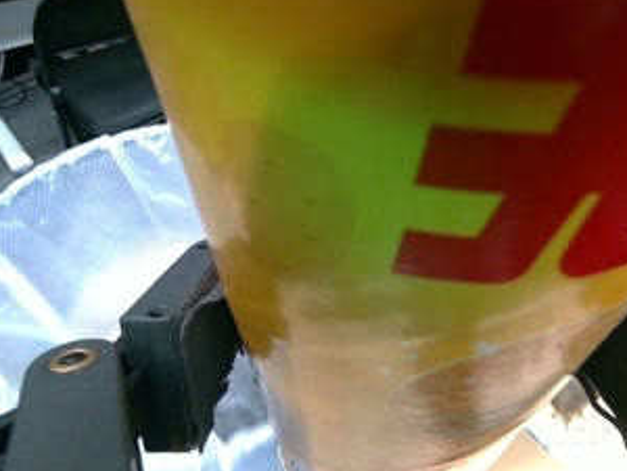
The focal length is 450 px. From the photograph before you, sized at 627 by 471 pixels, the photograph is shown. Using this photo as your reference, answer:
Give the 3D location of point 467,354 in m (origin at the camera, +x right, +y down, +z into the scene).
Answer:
(0.020, 0.015, 0.056)

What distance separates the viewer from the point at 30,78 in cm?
213.7

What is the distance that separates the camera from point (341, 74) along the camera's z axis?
0.112 feet

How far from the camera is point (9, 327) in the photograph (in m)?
0.263

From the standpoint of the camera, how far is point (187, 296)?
7.7 centimetres

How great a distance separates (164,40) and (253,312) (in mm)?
37

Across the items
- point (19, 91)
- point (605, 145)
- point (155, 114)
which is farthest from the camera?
point (19, 91)

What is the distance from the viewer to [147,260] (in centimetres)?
36.7

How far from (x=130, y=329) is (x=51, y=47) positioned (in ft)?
3.674

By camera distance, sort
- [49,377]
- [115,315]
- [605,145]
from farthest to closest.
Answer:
[115,315]
[49,377]
[605,145]

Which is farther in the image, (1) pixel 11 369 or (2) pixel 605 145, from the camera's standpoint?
(1) pixel 11 369

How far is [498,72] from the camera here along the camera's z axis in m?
0.032

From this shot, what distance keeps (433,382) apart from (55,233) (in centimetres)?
30.0

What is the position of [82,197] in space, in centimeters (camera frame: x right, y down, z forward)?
(-14.9, -2.4, 31.0)

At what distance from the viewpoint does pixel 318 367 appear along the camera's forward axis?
0.065 metres

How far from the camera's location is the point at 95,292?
336 mm

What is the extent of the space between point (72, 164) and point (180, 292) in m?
0.262

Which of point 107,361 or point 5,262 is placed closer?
point 107,361

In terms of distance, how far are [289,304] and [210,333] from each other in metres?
0.027

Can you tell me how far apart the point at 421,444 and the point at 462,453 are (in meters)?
0.012

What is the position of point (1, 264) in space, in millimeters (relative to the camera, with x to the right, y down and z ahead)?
(-172, 16, 268)

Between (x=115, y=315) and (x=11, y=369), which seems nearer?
(x=11, y=369)

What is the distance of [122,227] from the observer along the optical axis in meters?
0.338
